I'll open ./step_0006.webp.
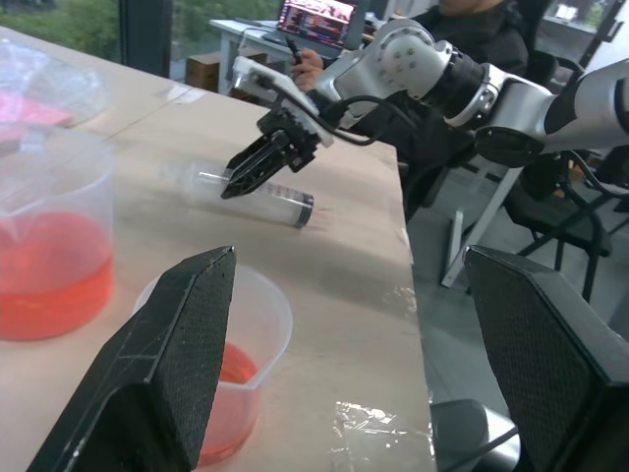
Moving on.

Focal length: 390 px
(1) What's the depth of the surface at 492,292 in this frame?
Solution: around 3.3 inches
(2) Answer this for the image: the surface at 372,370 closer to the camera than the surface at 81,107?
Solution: yes
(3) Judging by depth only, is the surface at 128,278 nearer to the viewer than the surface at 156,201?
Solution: yes
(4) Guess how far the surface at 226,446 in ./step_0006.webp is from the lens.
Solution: around 8.2 inches
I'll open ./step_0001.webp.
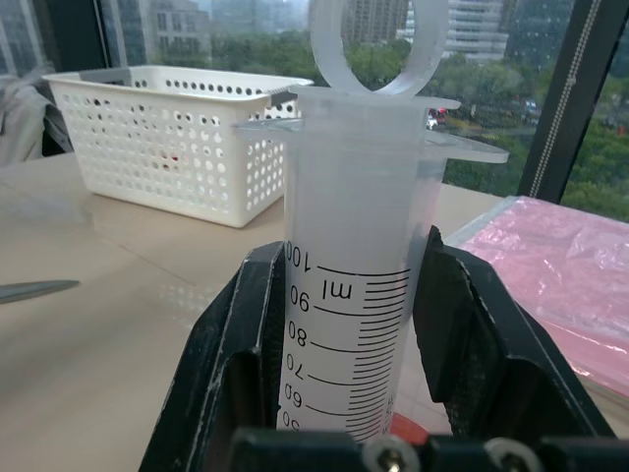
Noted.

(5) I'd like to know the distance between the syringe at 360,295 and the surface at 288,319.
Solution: around 0.8 inches
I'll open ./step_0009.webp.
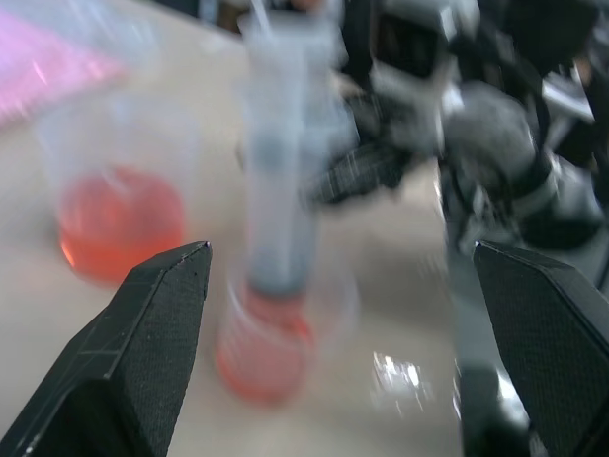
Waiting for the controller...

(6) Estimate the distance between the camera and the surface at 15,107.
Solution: around 14.2 inches
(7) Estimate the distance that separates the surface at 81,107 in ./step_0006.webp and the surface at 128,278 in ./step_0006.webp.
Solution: around 12.4 inches
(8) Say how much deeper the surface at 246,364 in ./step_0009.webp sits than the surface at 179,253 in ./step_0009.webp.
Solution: around 5.5 inches
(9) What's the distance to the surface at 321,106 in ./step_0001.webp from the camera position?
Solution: around 3.0 inches
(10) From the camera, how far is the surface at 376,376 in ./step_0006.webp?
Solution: around 11.0 inches
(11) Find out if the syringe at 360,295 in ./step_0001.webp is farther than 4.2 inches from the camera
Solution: no
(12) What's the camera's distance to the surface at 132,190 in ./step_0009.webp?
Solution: around 10.3 inches
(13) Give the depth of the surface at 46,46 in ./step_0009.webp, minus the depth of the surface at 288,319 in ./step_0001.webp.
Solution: 13.8 inches
